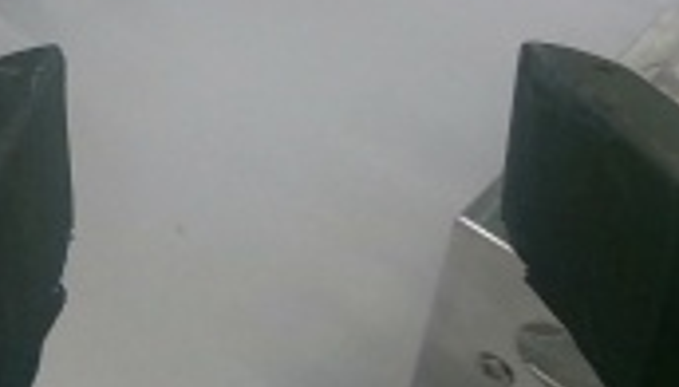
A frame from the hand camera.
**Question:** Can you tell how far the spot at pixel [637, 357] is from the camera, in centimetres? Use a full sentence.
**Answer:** The scene depth at the spot at pixel [637, 357] is 8.5 centimetres.

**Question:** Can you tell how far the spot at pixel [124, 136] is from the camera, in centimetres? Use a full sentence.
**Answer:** The scene depth at the spot at pixel [124, 136] is 27.5 centimetres.

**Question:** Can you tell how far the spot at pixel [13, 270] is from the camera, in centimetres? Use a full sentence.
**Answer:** The scene depth at the spot at pixel [13, 270] is 7.8 centimetres.

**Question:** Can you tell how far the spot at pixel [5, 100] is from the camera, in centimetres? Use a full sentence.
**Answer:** The scene depth at the spot at pixel [5, 100] is 8.4 centimetres.

